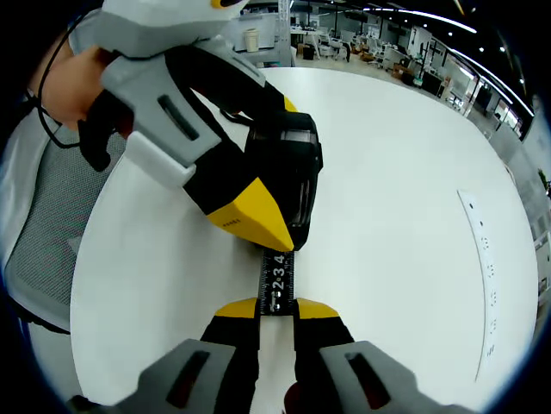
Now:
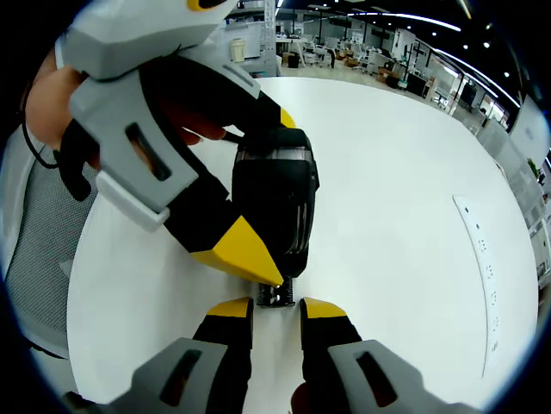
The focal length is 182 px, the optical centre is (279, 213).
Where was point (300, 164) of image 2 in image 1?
moved
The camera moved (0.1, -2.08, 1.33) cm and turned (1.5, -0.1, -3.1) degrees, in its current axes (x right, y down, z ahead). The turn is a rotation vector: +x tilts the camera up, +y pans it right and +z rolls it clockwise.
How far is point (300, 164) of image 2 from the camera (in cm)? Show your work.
Same point in image 1: it moved, so can't triangulate
Depth ≈ 8.1 cm
